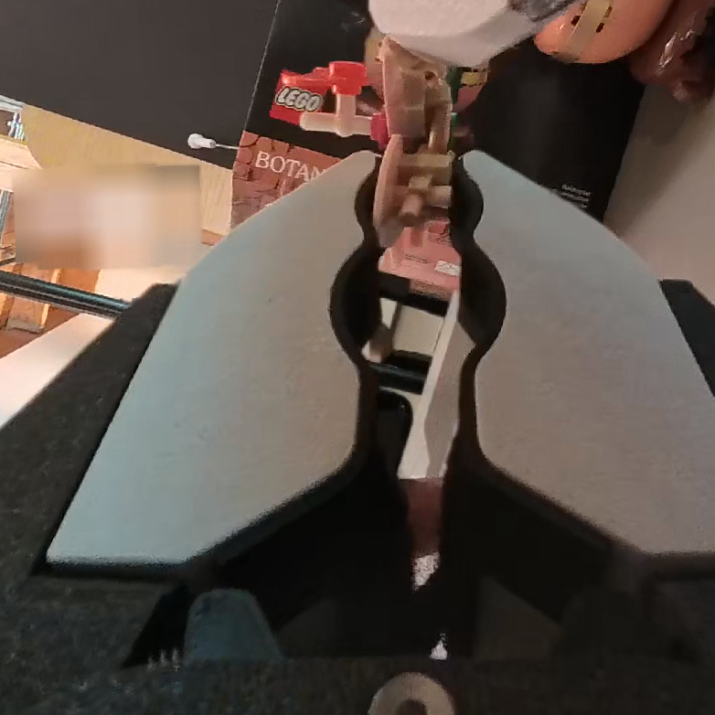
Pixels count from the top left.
1. Quick one: the surface at (302, 693) or the surface at (688, 50), which is farther out from the camera?
The surface at (688, 50)
2. What's the length of the vector from the surface at (688, 50) to the surface at (539, 519), in cm? No need to be exact.
26 centimetres
3. I want to know how far the surface at (469, 56) is from the camera. (Unit: cm) No need to be exact.
9 centimetres
4. Give the depth of the surface at (79, 52) relative to the camera. (Unit: cm) No need to be exact.
50 centimetres
5. What's the z-distance of the surface at (539, 519) from the camera, in cm? No need to be exact.
7 centimetres
6. Could you tell me how far apart the surface at (469, 56) and the surface at (302, 693) really are, in cm? No need to be exact.
7 centimetres
